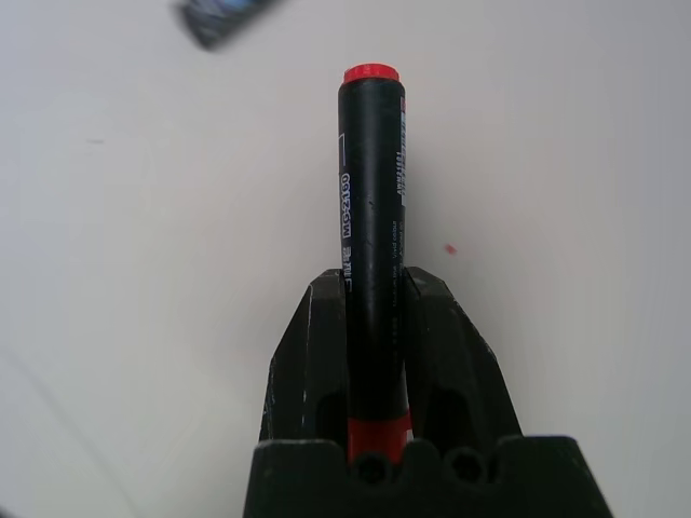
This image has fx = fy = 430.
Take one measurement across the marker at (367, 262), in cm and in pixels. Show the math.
Physical size ≈ 1.6 cm
Opposite edges: (342, 263), (403, 262)
Apparent size = √((403 - 342)² + (263 - 262)²) = 61 px
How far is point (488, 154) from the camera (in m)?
0.207
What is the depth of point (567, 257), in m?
0.217
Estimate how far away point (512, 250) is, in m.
0.210
